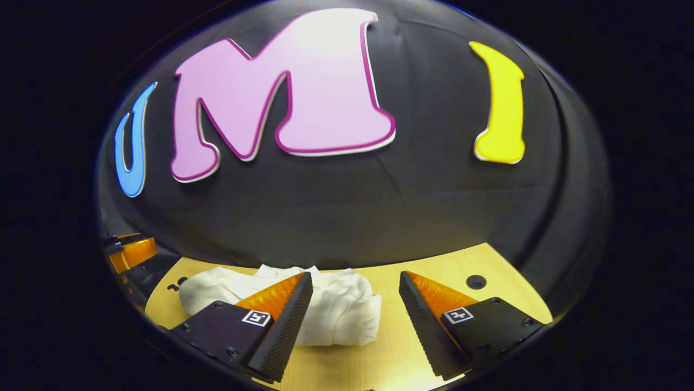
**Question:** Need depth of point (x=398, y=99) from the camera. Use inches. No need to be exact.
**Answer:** 8 in

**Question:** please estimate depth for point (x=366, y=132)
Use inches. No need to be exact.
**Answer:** 9 in

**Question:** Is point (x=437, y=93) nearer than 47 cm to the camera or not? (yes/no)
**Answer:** Yes

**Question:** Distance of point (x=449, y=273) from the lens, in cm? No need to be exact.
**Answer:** 36 cm

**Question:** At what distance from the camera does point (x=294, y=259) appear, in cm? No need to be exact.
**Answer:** 36 cm

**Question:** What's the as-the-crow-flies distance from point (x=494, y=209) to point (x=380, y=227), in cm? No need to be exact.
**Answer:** 35 cm

